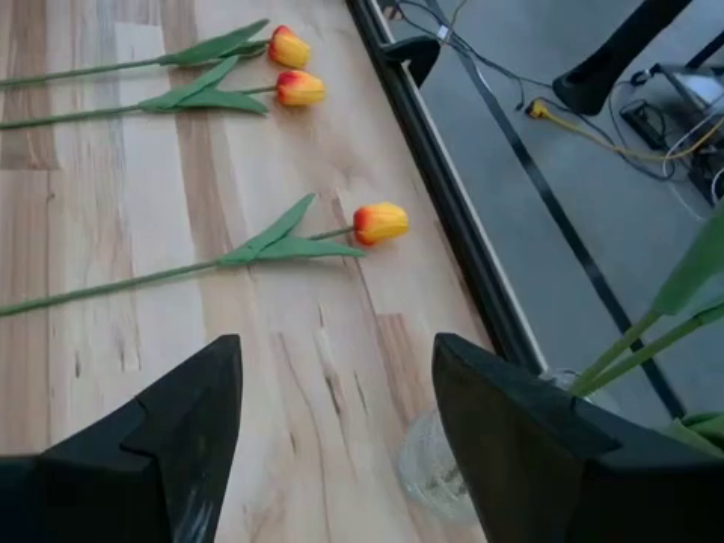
Depth estimate for the tulip at x=302, y=89, please. I need it in cm. No need to be exact.
45 cm

Depth estimate for the yellow-orange flower at x=382, y=223, please. I need it in cm. No need to be exact.
39 cm

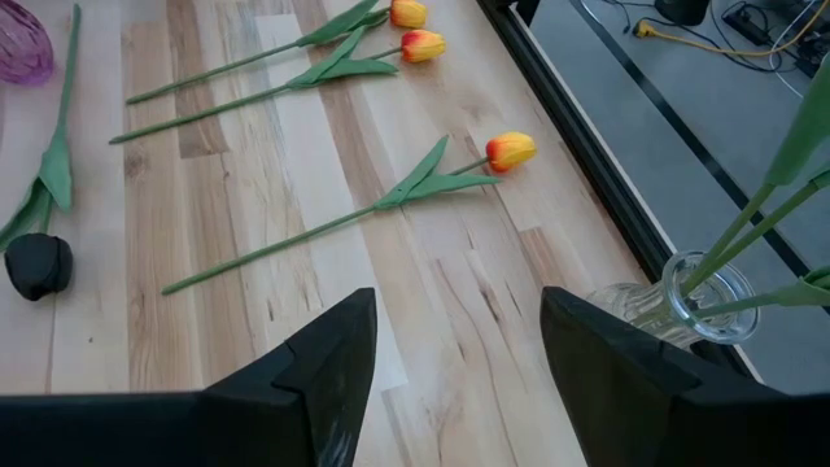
Depth estimate for the stem at x=228, y=66, please. I need it in cm. No need to be exact.
42 cm

Depth estimate for the yellow-orange flower at x=511, y=148, please. I need it in cm. No need to be exact.
38 cm

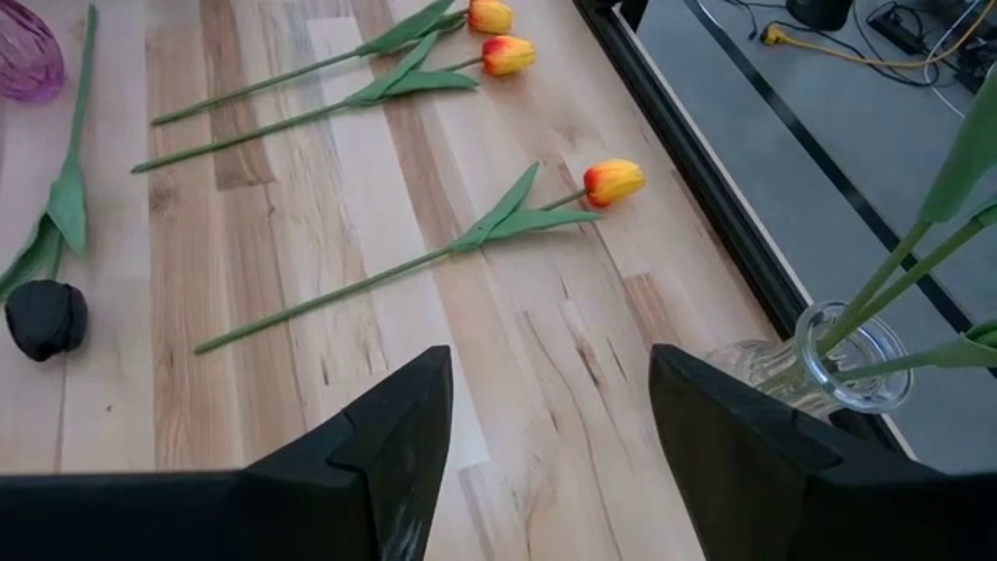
Depth estimate for the thin stem at x=323, y=301, please. I need it in cm. No need to be exact.
33 cm

Depth estimate for the smooth green stem at x=285, y=77, please. I need it in cm. No need to be exact.
42 cm

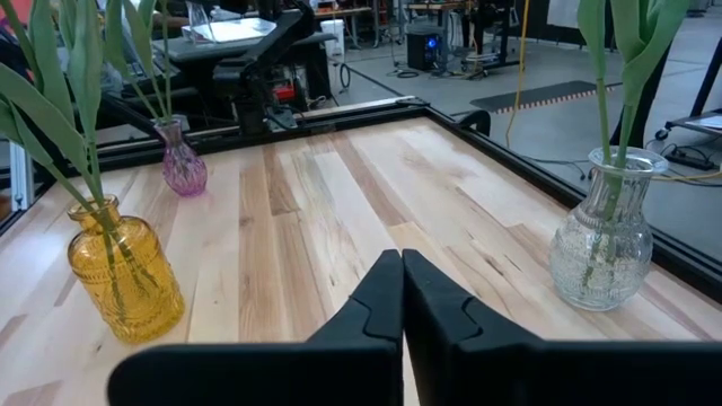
Depth estimate for the broad leaf at x=53, y=90, please. I need it in cm. No need to be exact.
21 cm

